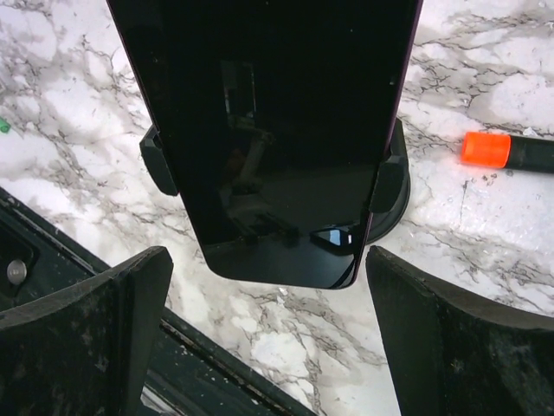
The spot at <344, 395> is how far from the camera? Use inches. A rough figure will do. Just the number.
12
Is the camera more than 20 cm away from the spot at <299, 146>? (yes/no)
No.
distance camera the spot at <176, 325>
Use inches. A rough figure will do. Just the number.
14
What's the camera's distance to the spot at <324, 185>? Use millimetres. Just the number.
111
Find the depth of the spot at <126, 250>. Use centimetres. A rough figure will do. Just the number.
38
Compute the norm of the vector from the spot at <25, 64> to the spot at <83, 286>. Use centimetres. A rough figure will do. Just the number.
48
